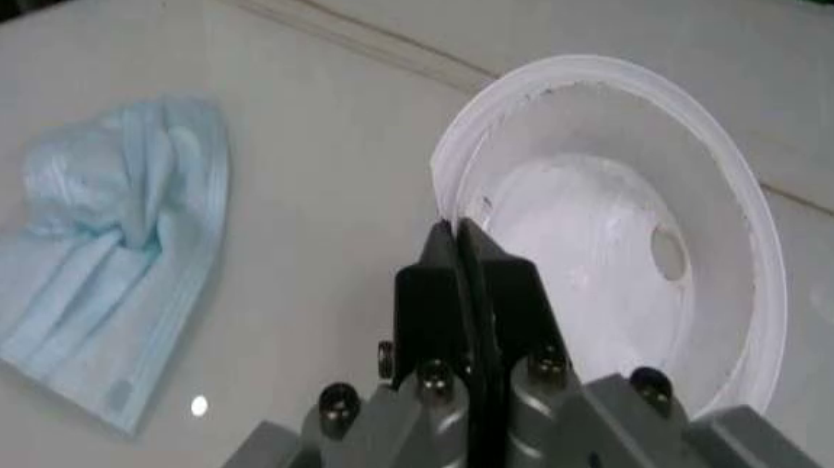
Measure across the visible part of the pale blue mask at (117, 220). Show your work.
Physical size ~ 14.1 cm
Edge pixels: (31, 375), (185, 100)
Size in pixels = sqrt((185 - 31)**2 + (375 - 100)**2) = 315 px
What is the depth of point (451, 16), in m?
0.374
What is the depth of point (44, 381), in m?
0.155
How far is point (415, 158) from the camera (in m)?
0.257
